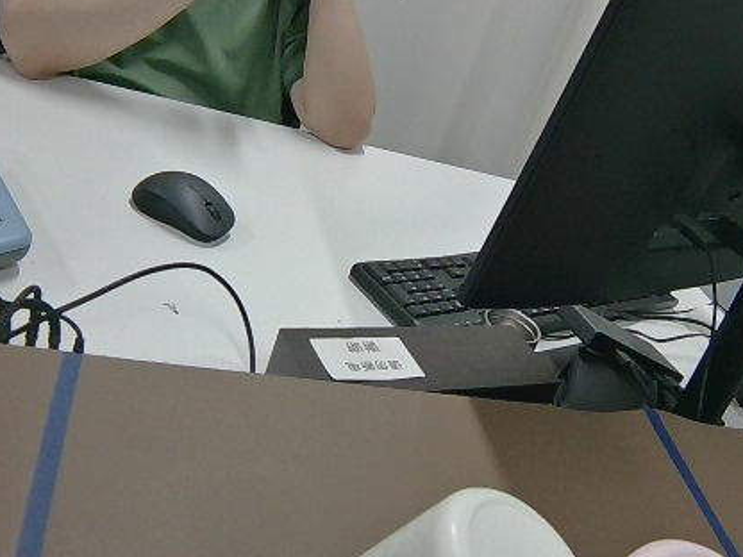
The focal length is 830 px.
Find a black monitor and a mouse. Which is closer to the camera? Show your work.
Black monitor: at (740, 50), depth ≈ 60.2 cm
Mouse: at (179, 200), depth ≈ 81.5 cm
Comparison: 60.2 < 81.5
Closer: black monitor
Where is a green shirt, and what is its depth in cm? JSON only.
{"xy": [231, 54], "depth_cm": 116.1}
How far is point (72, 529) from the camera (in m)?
0.367
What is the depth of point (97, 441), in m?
0.415
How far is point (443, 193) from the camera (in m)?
1.143
